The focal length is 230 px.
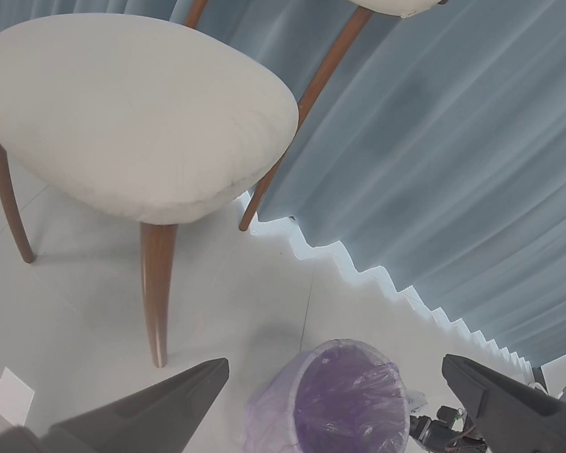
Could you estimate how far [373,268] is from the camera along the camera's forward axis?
2.582ft

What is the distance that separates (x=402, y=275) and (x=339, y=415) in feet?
2.07

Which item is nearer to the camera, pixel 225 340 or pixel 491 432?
pixel 491 432

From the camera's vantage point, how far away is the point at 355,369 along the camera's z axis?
0.37 meters

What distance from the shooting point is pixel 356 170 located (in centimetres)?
61.6

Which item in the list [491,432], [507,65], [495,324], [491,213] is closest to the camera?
[491,432]

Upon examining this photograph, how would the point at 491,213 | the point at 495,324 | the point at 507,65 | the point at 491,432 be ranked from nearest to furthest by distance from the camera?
the point at 491,432, the point at 507,65, the point at 491,213, the point at 495,324

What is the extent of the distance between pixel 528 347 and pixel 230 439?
1.77 meters

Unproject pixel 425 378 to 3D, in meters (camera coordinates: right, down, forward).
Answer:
(0.495, 0.548, 0.616)

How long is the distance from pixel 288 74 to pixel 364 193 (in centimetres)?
36.7

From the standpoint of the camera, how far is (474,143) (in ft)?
1.52

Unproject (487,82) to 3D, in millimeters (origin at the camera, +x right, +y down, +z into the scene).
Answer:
(436, -346, 347)

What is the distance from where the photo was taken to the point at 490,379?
4.4 centimetres

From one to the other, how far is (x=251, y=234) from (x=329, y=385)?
524mm

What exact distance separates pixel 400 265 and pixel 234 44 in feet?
3.00

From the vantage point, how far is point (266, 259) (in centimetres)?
74.1

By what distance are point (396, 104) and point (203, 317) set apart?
69.8 centimetres

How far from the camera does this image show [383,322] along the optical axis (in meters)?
0.74

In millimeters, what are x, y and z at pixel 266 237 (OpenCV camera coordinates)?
(-58, 36, 804)

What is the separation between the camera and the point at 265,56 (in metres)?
0.50

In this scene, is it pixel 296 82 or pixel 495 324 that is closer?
pixel 296 82

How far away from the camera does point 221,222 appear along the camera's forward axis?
0.77 m

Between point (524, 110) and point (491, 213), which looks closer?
point (524, 110)
